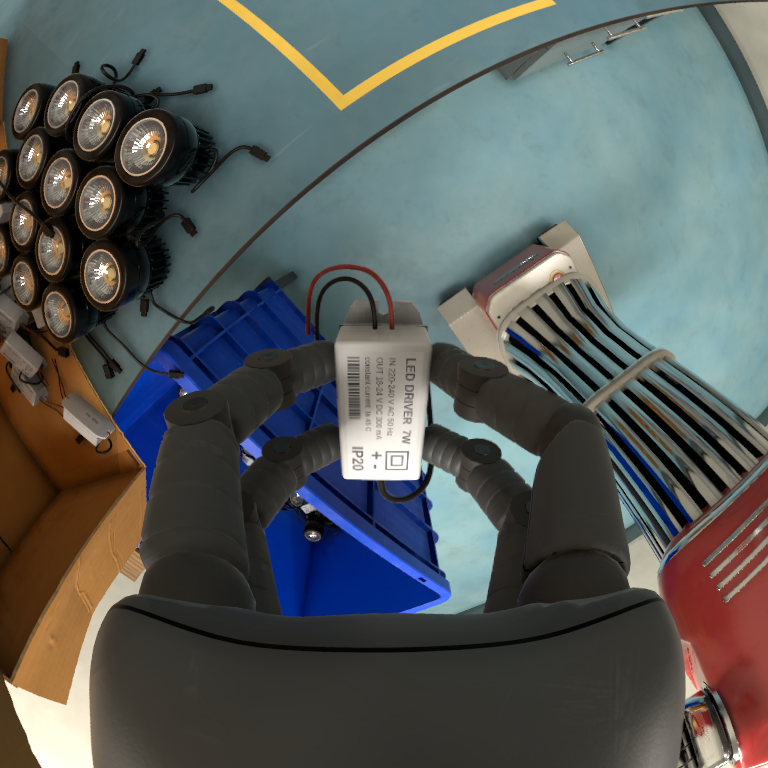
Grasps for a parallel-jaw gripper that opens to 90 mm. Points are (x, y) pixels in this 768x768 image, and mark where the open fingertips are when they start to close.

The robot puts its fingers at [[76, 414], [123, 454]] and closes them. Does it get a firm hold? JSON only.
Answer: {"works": false, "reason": "slips"}

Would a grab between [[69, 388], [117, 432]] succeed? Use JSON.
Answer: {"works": true}

